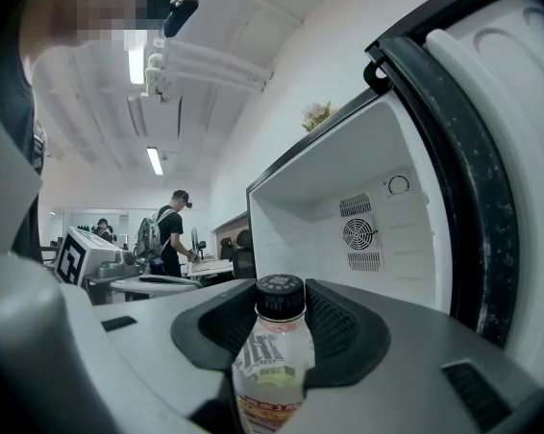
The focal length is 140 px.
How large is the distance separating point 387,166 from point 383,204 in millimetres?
97

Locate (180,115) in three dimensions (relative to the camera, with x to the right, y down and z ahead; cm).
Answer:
(-149.5, -158.2, 181.4)

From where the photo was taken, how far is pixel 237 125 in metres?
2.25

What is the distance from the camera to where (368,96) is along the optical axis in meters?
0.12

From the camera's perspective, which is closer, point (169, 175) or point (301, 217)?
point (301, 217)

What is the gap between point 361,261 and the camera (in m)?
0.34

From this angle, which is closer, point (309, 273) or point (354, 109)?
point (354, 109)

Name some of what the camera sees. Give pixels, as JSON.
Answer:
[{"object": "bottle", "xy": [273, 358]}]

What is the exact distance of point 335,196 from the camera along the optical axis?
15.82 inches

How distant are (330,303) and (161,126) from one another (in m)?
2.92

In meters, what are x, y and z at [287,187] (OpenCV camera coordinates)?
(0.039, -0.073, 0.353)

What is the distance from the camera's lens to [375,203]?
0.993 feet

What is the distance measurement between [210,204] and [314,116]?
4375 millimetres

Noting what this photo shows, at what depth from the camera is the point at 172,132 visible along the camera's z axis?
1.99m

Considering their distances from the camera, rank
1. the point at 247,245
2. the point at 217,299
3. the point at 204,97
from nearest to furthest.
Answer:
the point at 217,299
the point at 247,245
the point at 204,97

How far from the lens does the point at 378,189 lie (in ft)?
0.96

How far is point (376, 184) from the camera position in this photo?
0.30 m

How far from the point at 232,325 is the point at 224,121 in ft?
10.06
